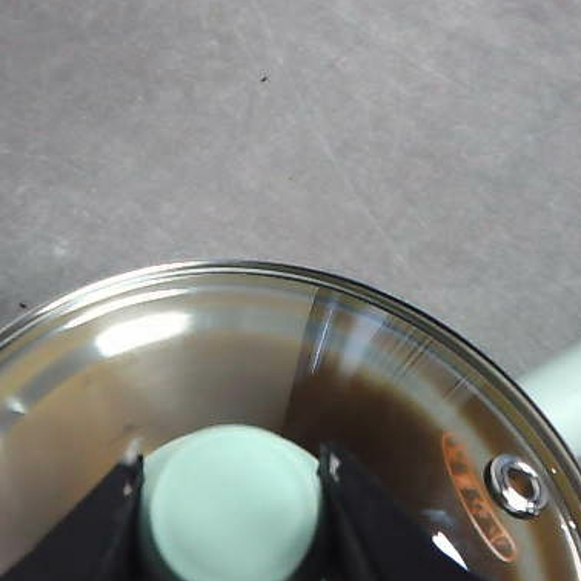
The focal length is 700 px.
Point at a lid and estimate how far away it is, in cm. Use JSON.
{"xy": [191, 394], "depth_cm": 17.1}
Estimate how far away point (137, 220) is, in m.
0.396
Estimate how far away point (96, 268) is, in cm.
37.5
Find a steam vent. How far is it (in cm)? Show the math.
Position in the image: (518, 483)
Edges: (499, 503), (533, 469)
Size in the image = √((533 - 499)² + (503 - 469)²) = 48 px
Actual size ≈ 1.1 cm
Distance from the camera = focal length · actual size / size in the image = 700 · 1.1 / 48 = 16.0 cm
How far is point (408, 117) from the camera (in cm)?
45.2
